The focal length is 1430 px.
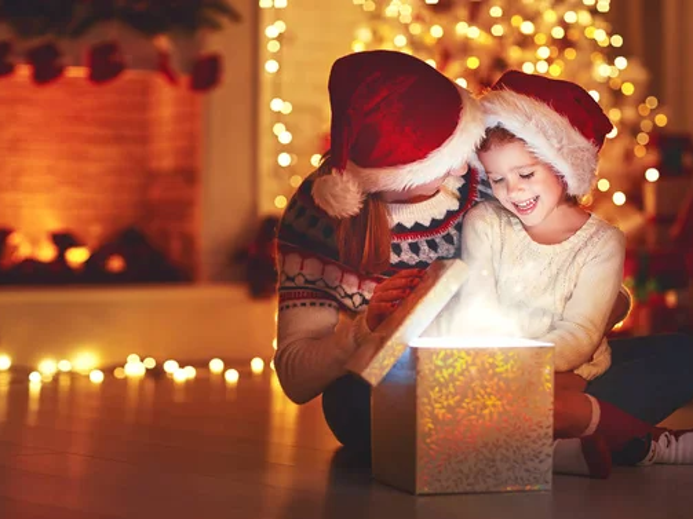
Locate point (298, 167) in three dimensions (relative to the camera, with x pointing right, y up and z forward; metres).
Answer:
(-0.18, 0.35, 5.43)

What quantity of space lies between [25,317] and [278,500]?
2.67 meters

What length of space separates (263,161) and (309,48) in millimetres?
471

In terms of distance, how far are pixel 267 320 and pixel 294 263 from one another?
2.65 metres

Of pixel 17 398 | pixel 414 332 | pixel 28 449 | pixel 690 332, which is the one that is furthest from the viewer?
pixel 690 332

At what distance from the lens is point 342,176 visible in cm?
236

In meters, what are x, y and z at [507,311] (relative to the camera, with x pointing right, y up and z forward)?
(0.26, -0.09, 2.35)

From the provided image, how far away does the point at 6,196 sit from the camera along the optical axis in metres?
5.47

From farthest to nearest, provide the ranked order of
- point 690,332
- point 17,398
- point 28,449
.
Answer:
point 690,332
point 17,398
point 28,449

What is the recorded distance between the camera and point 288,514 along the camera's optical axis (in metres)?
2.05

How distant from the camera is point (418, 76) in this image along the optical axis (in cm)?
235

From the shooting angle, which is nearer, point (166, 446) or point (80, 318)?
point (166, 446)

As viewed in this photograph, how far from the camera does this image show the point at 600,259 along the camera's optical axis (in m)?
2.34

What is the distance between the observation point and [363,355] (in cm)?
213

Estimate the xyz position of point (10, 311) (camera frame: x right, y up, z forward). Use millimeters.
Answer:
(-1088, -169, 4638)

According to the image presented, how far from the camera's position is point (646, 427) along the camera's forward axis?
8.12 feet

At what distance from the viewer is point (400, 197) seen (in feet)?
7.91

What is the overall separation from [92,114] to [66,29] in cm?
78

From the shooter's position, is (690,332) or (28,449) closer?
(28,449)

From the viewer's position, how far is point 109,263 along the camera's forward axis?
5.10 metres

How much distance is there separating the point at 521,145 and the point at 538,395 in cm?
41

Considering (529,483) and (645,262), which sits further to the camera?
(645,262)

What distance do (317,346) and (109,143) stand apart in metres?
3.49
